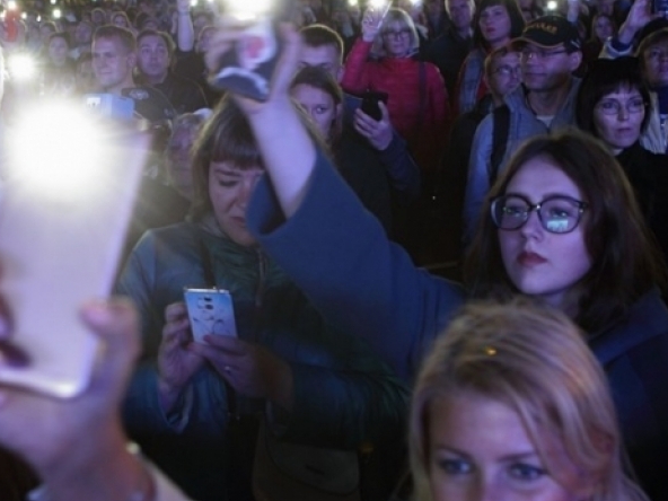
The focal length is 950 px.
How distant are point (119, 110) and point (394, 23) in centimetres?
448

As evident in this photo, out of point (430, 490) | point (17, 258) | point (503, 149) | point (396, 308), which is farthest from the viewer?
point (503, 149)

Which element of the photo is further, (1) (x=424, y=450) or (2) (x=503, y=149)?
(2) (x=503, y=149)

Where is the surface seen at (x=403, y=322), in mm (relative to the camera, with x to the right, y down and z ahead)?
(180, 186, 2464)

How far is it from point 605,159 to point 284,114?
1.08 meters

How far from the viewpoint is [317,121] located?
4.78 m

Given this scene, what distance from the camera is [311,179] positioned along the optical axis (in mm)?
2111

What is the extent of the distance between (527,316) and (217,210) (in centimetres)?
162

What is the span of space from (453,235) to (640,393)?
549 centimetres

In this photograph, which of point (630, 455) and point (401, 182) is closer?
point (630, 455)

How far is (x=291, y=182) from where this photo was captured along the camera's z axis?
6.92 feet

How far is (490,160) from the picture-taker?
5.34m

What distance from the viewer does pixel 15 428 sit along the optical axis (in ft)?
3.38

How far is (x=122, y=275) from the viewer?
3302mm

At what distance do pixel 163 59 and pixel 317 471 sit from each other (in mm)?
5838

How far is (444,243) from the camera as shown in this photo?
8.15 m

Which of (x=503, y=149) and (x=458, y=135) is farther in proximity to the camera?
(x=458, y=135)

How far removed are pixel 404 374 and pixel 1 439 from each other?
1677 mm

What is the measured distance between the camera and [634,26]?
6714mm

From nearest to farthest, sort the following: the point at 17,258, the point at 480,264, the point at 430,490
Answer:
the point at 17,258 → the point at 430,490 → the point at 480,264

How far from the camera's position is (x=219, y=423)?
3.10m

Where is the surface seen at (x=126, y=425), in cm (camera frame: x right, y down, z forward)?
(-65, 55, 297)

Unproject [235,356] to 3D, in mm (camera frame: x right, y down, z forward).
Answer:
(-290, 310, 2771)
